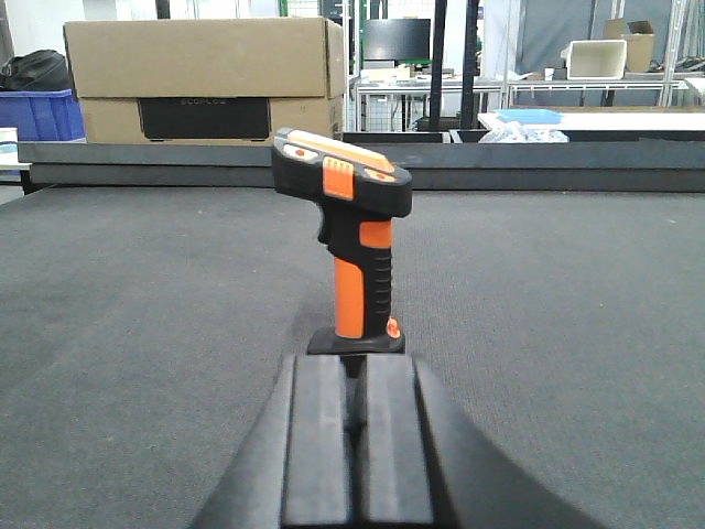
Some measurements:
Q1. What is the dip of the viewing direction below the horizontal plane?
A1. 21 deg

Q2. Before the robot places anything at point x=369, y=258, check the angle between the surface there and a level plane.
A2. 88 deg

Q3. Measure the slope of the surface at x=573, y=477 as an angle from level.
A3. 0 deg

